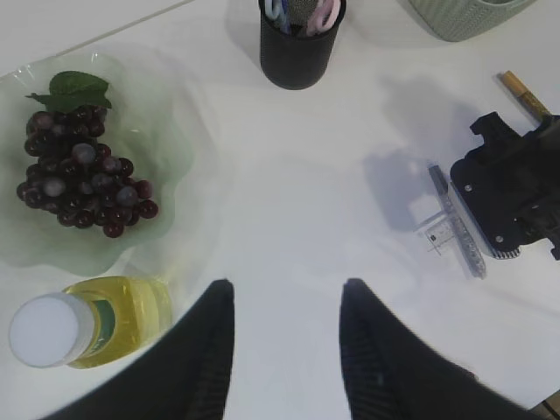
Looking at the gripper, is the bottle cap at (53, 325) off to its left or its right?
left

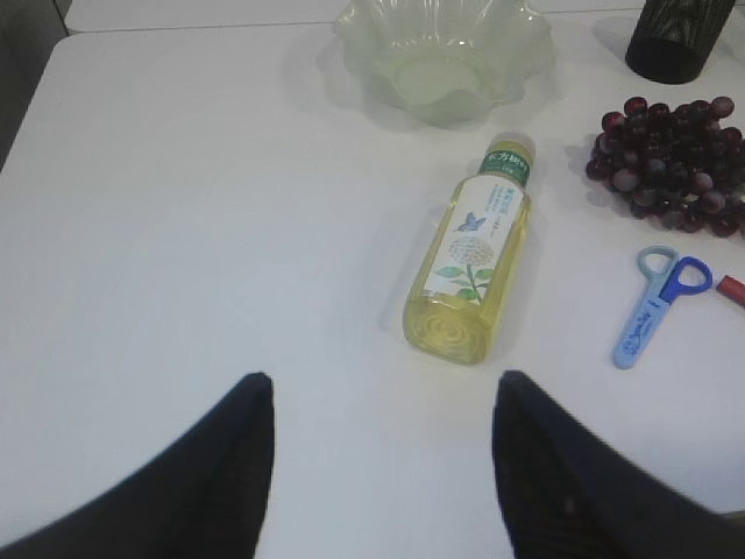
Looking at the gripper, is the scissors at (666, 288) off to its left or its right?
right

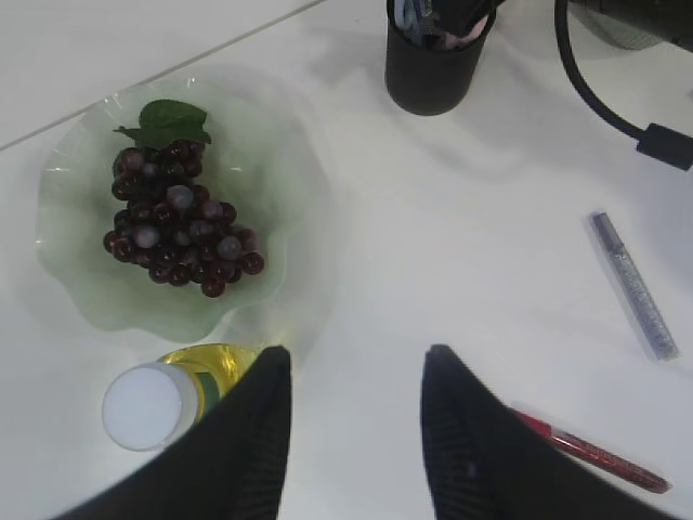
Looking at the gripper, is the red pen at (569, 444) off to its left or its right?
right

